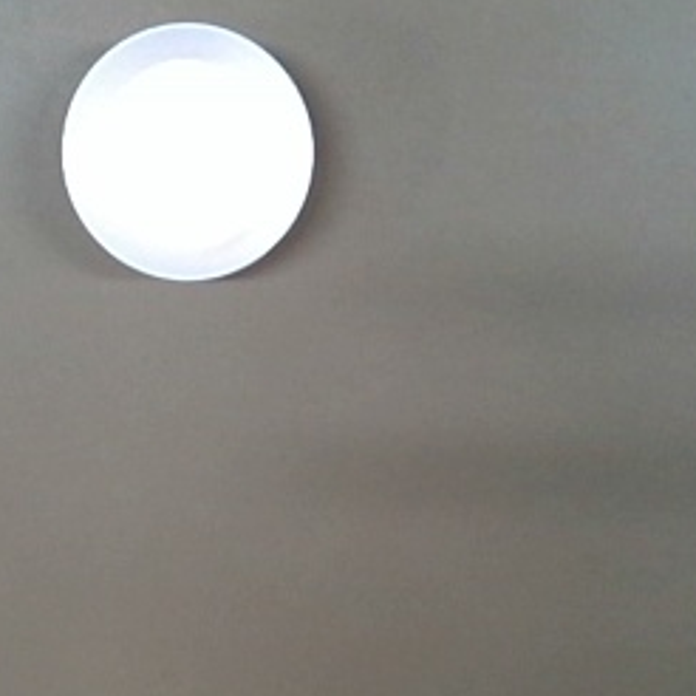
Give the depth of the white bowl at [185, 131] relative to the camera. Measure in cm. Roughly is fine. Digits only.
Answer:
56
Find the true width of the white bowl at [185, 131]. Measure in cm. Roughly is fine. Digits only.
Answer:
12
